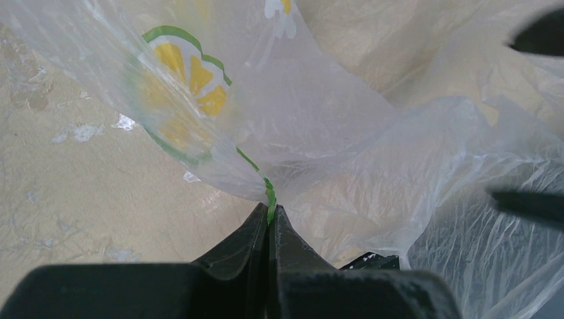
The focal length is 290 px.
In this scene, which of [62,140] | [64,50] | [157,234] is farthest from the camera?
[157,234]

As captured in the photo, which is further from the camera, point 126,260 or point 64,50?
point 126,260

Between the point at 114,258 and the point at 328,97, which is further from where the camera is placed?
the point at 114,258

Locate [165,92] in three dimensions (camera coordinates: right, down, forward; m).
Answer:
(-0.094, -0.054, 0.221)

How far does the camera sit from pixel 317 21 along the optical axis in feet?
0.730

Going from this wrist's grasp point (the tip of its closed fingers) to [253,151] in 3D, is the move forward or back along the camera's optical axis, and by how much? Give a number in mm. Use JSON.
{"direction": "forward", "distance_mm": 97}

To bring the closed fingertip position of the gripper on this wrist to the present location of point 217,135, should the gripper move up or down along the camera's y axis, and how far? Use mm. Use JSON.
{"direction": "up", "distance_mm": 46}

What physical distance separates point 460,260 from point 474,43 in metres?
0.230

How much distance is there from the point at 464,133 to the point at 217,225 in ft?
0.831

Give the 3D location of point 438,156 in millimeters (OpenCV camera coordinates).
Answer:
(148, -5, 276)

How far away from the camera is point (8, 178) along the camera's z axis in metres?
0.229

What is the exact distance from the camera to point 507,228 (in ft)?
1.027

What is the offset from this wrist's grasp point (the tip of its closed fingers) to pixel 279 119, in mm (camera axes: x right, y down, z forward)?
(2, -60, 94)

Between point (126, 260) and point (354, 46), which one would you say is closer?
point (354, 46)

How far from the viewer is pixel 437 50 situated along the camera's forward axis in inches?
9.66

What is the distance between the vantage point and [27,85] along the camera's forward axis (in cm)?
20.7

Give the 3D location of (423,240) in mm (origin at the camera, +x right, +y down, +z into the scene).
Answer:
(150, 86, 312)

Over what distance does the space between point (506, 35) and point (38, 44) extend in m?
0.371

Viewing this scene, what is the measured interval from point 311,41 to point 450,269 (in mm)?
292

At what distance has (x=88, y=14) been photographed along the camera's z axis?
0.197 metres

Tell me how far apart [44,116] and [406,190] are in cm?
31.8

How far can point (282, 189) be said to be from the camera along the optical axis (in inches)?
10.21

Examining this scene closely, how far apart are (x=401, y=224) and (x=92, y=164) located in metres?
0.295

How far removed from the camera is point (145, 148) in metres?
0.237

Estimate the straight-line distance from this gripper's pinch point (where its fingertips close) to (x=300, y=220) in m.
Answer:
0.134

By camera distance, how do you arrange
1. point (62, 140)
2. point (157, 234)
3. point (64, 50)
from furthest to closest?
1. point (157, 234)
2. point (62, 140)
3. point (64, 50)

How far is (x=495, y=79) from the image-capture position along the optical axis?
10.26 inches
